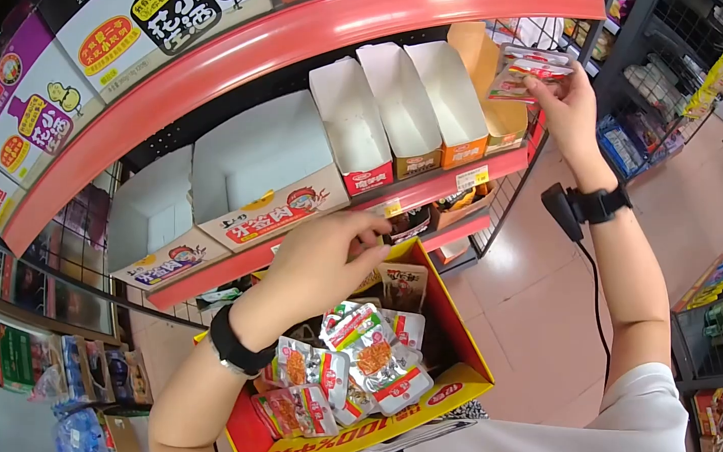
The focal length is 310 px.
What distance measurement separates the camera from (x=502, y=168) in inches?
19.07

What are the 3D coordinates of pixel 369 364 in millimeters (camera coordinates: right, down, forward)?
(6, 172, 361)

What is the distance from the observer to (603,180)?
242mm

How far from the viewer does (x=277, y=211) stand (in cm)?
41.2

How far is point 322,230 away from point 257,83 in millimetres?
429

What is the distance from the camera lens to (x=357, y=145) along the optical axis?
508mm

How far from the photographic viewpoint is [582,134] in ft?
0.80

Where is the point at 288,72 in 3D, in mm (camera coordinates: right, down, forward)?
(-146, -290, 532)

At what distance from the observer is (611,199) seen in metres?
0.24

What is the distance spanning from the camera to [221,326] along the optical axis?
0.744ft

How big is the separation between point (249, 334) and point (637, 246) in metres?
0.37

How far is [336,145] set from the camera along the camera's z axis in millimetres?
513

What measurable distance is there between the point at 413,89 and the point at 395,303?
35.0cm

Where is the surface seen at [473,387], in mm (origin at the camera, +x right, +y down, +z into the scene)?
(125, 188, 309)

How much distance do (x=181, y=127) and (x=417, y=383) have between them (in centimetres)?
61.6

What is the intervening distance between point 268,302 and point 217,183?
1.072 ft

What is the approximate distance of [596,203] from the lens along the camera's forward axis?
25.2cm
